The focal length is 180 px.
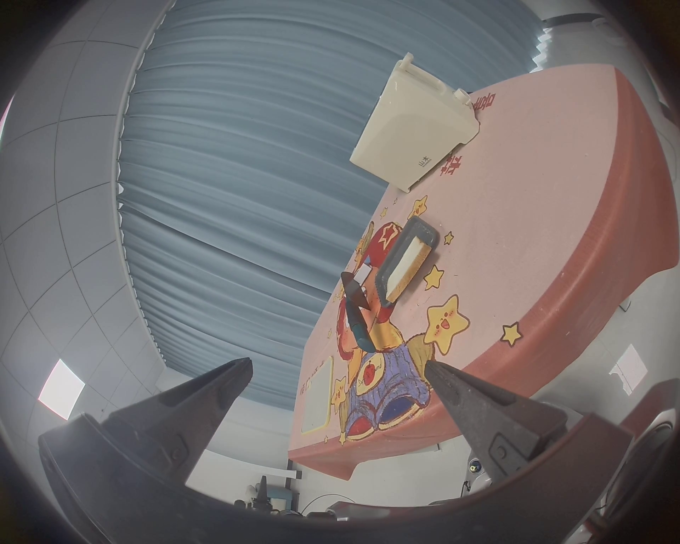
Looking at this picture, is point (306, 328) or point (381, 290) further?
point (306, 328)

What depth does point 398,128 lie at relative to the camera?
270mm

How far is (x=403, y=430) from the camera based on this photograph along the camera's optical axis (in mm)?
172

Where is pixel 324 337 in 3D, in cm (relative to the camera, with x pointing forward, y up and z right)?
(65.8, -24.4, -5.9)

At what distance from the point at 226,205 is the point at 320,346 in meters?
1.063

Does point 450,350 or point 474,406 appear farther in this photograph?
point 450,350

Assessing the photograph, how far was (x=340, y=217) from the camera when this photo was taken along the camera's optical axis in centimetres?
111.9

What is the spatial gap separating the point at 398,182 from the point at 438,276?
0.262 m

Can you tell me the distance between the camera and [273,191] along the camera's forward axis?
1.027m

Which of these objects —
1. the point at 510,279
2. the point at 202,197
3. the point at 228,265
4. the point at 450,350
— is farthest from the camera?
the point at 228,265

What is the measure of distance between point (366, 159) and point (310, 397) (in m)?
0.698

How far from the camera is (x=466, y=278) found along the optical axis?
18.1cm

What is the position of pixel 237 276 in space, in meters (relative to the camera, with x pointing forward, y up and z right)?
(1.333, -0.040, -0.809)

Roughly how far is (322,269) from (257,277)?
50.6 cm

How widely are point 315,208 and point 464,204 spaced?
97.6 centimetres

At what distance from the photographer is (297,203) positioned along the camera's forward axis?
107.1 centimetres

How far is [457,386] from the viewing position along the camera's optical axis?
65mm

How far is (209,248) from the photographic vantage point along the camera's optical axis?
120.4 centimetres

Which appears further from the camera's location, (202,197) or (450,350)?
(202,197)

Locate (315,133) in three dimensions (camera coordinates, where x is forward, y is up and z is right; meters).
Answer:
(0.869, 0.766, -0.137)

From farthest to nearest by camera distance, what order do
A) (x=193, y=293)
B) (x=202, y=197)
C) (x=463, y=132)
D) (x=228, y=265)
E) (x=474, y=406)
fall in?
(x=193, y=293) → (x=228, y=265) → (x=202, y=197) → (x=463, y=132) → (x=474, y=406)

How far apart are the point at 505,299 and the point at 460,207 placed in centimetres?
14.8

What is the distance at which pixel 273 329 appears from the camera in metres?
1.668
